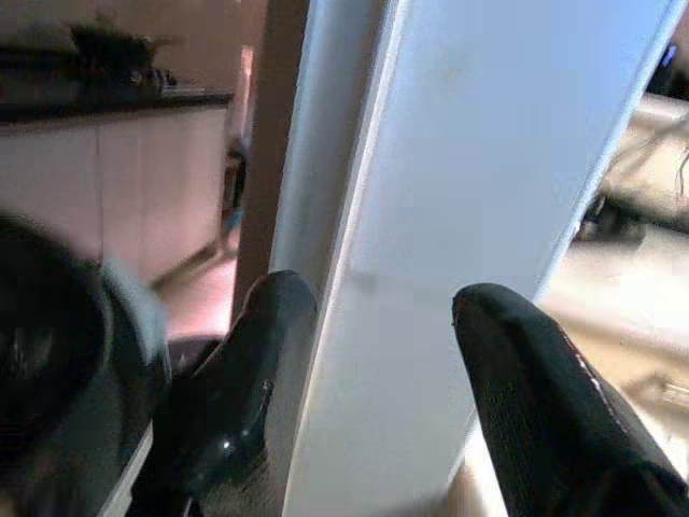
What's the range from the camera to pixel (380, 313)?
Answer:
From where the picture was taken, pixel (380, 313) is about 0.29 m away.
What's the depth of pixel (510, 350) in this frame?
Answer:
Pixel (510, 350) is at a depth of 0.07 m.
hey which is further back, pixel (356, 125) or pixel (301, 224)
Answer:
From the camera's viewpoint, the farther of pixel (356, 125) and pixel (301, 224) is pixel (301, 224).
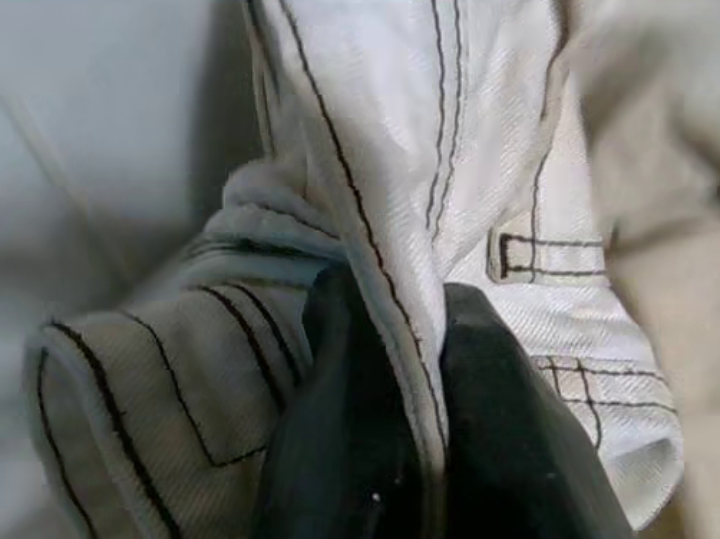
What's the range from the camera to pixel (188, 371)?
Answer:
From where the picture was taken, pixel (188, 371) is about 0.08 m away.
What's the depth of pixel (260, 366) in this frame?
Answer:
Pixel (260, 366) is at a depth of 0.09 m.
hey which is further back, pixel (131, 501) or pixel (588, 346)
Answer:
From the camera's viewpoint, the farther of pixel (131, 501) and pixel (588, 346) is pixel (588, 346).
